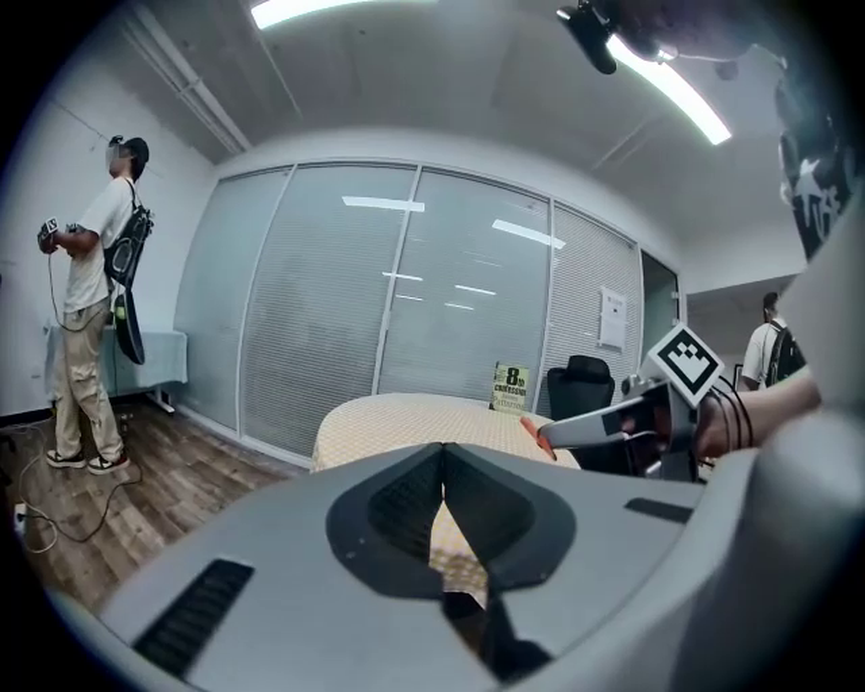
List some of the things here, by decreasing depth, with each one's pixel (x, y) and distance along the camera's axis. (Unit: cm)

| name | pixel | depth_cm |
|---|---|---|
| white paper sheet | [612, 304] | 138.4 |
| black office chair | [585, 385] | 119.7 |

